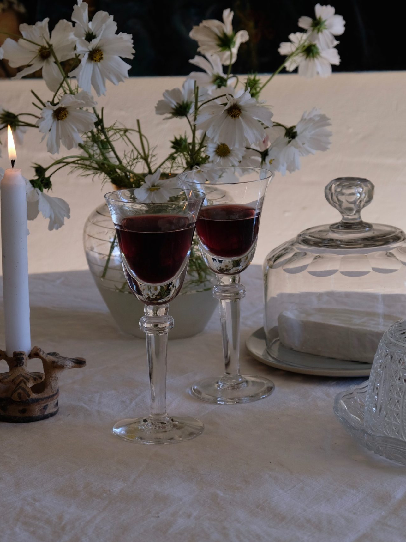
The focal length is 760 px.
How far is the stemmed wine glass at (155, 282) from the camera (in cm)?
68.9
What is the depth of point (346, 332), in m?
0.886
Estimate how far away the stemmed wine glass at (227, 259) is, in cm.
80.9
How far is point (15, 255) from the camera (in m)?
0.730
